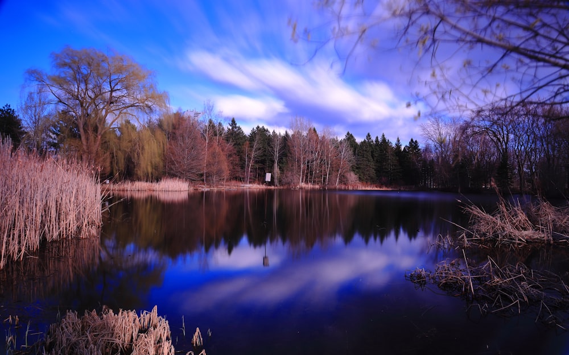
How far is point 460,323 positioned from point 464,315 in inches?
12.1

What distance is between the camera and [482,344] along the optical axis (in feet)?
11.4

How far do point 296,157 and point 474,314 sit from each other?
40690 mm

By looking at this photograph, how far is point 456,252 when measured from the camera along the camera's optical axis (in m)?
7.79

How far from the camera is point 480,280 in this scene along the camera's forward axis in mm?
5484

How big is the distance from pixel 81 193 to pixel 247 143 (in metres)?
40.8

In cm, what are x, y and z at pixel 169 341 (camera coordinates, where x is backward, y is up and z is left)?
(-315, -164, 115)

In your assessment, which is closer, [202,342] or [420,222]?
[202,342]

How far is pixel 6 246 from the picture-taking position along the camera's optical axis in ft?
19.4

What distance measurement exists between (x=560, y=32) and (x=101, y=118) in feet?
85.8

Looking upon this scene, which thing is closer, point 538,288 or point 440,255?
point 538,288

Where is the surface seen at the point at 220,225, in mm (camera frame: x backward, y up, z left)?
(-11688, -1774, 2390)

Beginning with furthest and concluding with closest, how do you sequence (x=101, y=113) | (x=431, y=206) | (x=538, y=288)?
(x=101, y=113)
(x=431, y=206)
(x=538, y=288)

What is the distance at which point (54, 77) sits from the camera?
2067 centimetres

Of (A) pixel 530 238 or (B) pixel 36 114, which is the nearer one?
(A) pixel 530 238

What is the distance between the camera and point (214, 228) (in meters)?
10.9

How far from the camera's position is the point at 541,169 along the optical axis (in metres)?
23.6

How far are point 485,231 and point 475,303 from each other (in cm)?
508

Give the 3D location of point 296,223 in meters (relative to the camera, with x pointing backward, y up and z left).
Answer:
(-12.27, -1.82, -0.48)

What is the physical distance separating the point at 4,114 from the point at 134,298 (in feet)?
115

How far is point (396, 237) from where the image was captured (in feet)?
32.2

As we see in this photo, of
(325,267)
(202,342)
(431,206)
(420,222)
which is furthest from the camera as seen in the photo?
(431,206)

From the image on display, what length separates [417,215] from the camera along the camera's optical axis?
1490 centimetres
